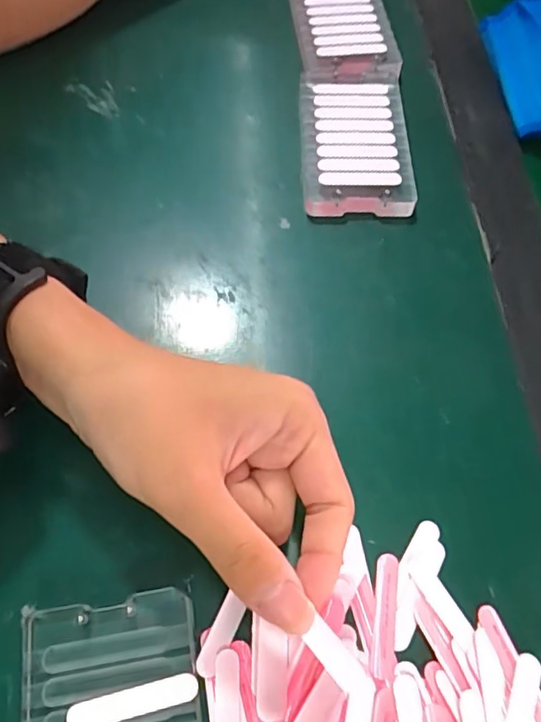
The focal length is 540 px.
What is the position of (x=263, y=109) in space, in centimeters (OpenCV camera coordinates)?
(-0.4, -17.2, 38.1)

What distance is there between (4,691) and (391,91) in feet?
1.36

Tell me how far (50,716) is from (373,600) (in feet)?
0.46

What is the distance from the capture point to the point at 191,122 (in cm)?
38.9

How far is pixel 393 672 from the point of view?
0.22 metres

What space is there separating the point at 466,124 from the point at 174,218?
21.4 cm

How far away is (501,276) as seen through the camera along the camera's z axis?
1.067 feet

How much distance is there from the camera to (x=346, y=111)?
37.2cm

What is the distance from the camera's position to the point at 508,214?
34.6 cm

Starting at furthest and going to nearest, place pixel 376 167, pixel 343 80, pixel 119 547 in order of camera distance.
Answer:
pixel 343 80 > pixel 376 167 > pixel 119 547

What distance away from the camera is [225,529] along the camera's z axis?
0.582 ft

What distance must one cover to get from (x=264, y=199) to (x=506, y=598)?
0.26m

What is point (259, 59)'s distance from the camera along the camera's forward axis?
0.41 m

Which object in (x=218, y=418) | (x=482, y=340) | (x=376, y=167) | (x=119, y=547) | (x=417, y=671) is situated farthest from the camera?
(x=376, y=167)

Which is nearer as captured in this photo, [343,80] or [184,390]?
[184,390]

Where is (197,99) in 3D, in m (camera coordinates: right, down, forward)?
(-0.052, -0.186, 0.396)

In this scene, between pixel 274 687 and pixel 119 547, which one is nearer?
pixel 274 687

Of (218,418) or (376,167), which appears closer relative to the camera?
(218,418)

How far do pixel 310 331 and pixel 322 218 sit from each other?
0.251 ft

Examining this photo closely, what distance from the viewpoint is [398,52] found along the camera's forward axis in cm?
40.7

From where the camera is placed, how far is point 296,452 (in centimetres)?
20.2

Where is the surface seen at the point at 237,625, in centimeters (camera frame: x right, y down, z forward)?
(-1.4, 11.5, 22.6)

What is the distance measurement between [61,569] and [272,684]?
0.11 meters
